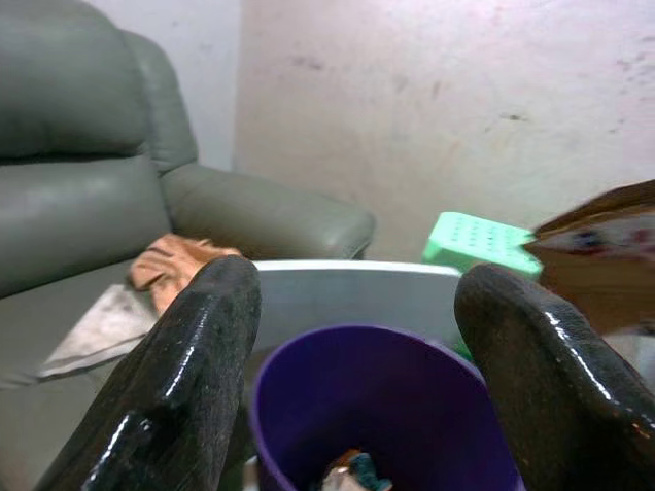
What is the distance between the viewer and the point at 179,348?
0.207 ft

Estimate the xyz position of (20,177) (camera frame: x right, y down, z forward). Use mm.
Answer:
(-622, -138, 844)

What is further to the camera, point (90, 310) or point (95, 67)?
point (95, 67)

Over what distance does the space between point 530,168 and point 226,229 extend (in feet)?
2.434

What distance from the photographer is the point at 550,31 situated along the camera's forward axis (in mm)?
913

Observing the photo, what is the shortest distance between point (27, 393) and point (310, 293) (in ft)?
1.355

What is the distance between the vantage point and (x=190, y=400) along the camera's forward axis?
2.33 inches

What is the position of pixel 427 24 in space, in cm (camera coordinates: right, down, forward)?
(26.1, -57.3, 106.9)

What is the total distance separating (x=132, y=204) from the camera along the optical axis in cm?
95.7

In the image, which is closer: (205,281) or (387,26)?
(205,281)

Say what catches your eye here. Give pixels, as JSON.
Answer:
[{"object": "bin", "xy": [378, 411]}]

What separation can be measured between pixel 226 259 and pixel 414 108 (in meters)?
1.144

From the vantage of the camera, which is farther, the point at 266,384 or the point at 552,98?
the point at 552,98

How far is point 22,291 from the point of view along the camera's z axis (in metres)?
0.827

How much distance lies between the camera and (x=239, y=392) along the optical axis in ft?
0.289

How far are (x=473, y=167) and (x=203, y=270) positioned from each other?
3.592 ft

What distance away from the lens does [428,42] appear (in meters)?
1.079

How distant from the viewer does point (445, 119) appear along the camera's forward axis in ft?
3.610
